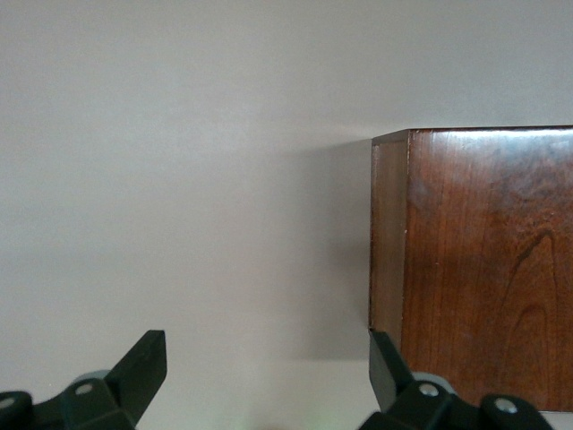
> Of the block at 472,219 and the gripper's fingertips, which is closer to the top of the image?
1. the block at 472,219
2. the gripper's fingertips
1. the block at 472,219
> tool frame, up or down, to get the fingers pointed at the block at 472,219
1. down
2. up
2. up
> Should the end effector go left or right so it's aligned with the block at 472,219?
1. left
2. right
2. right
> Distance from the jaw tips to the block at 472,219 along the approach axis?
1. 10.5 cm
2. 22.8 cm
2. 22.8 cm
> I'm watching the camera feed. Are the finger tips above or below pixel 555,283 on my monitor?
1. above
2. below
2. below
